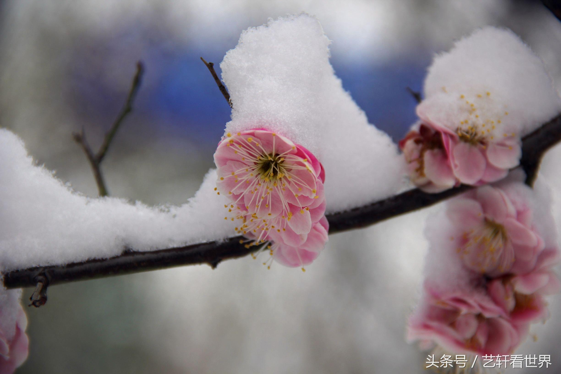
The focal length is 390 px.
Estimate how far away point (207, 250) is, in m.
0.074
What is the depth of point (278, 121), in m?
0.060
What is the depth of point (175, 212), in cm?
7.6
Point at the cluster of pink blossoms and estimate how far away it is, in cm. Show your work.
Position in the image: (274, 193)
Opposite edges: (238, 133), (313, 260)
Apparent span = sqrt((313 - 238)^2 + (260 - 133)^2) = 147 px
Actual span: about 2.5 cm
Distance from the camera = focal length * actual span / apparent span = 390 * 2.5 / 147 = 6.6 cm
